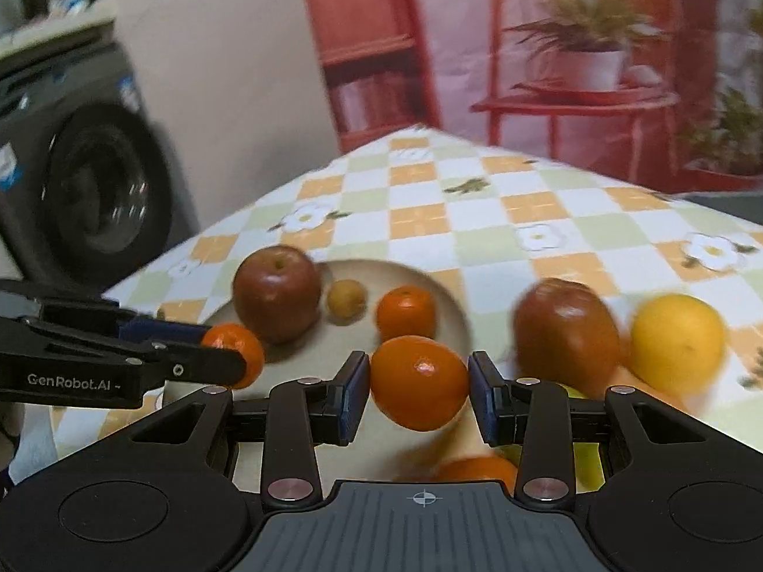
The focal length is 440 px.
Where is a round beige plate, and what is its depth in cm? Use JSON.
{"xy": [385, 450], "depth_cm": 21.0}
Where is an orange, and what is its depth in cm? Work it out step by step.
Pixel: (417, 377)
Endpoints: (370, 360), (461, 405)
Apparent size = sqrt((461 - 370)^2 + (405 - 360)^2) = 102 px
Actual size ≈ 3.5 cm
Distance = focal length * actual size / apparent size = 440 * 3.5 / 102 = 15.1 cm
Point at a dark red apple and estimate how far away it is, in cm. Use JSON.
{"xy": [275, 285], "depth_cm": 26.4}
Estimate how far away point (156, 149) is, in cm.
105.9
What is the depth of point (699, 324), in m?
0.18
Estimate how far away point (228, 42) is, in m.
1.00
